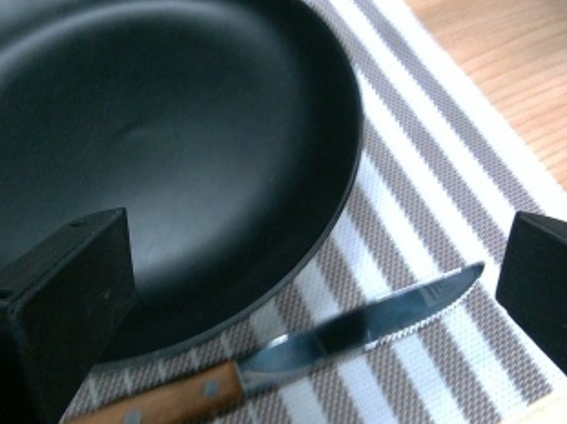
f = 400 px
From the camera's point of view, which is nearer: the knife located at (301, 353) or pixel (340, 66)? the knife located at (301, 353)
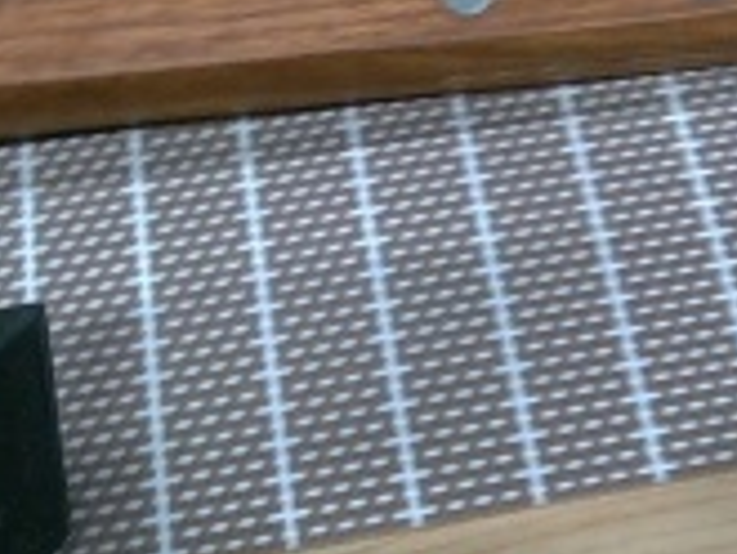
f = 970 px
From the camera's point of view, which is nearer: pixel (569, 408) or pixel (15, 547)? pixel (15, 547)
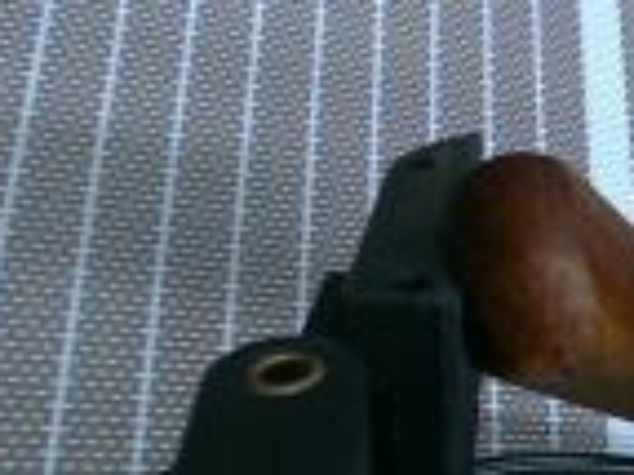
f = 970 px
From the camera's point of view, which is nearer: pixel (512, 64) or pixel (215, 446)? pixel (215, 446)
